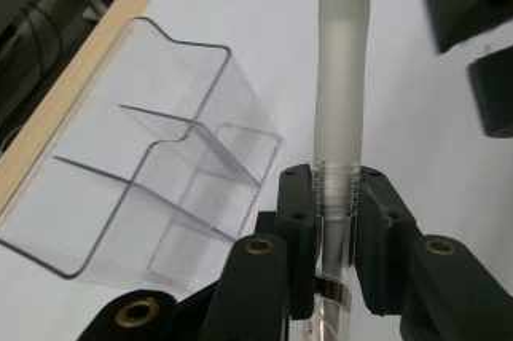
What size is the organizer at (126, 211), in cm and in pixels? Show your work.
Actual size ~ 12.6 cm
Edges: (89, 279), (218, 46)
Size in pixels = sqrt((218 - 89)**2 + (279 - 46)**2) = 266 px
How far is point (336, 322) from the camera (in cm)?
8.6
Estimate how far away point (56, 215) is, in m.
0.17
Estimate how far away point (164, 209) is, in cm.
16.1
